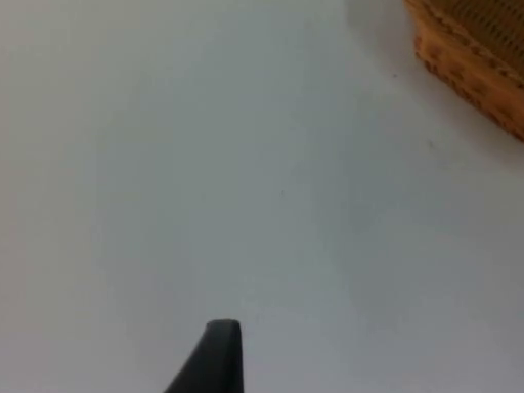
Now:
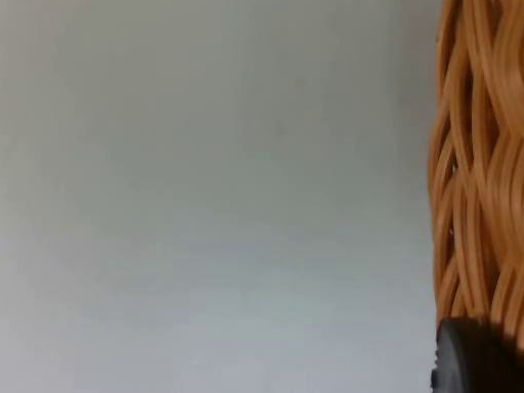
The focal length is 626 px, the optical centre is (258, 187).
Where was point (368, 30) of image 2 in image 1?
[368, 38]
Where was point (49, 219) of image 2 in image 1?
[156, 136]
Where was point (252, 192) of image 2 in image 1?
[292, 131]
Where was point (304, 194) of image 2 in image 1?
[329, 135]
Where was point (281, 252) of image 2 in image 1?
[314, 171]
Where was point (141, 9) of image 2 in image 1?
[220, 22]
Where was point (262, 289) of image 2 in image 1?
[301, 195]
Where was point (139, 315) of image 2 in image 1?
[212, 203]
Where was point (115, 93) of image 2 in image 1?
[201, 66]
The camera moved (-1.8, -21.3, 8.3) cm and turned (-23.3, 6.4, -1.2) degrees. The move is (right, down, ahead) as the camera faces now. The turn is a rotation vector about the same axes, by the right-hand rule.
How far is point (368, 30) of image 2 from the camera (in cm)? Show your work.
Match in image 1: (368, 38)
Lens distortion: small
With the camera's turn undone = (368, 38) rotated by (23.3, -6.4, 1.2) degrees = (318, -272)
Disparity in y = -272 − 30 = -302 px
Pixels from centre = -272 − 187 = -459 px
Depth = (focal length × move down − pixels from centre × move ahead) ÷ disparity = (626 × (-21.3) − (-459) × 8.3) ÷ (-302) = (-13333.8 − (-3809.7)) ÷ (-302) = -9524.1 ÷ (-302) = 31.5 cm
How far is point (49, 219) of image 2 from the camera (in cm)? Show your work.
Match in image 1: (156, 136)
Lens distortion: small
With the camera's turn undone = (156, 136) rotated by (23.3, -6.4, 1.2) degrees = (67, -155)
Disparity in y = -155 − 219 = -374 px
Pixels from centre = -155 − 187 = -342 px
Depth = (focal length × move down − pixels from centre × move ahead) ÷ disparity = (626 × (-21.3) − (-342) × 8.3) ÷ (-374) = (-13333.8 − (-2838.6)) ÷ (-374) = -10495.2 ÷ (-374) = 28.1 cm
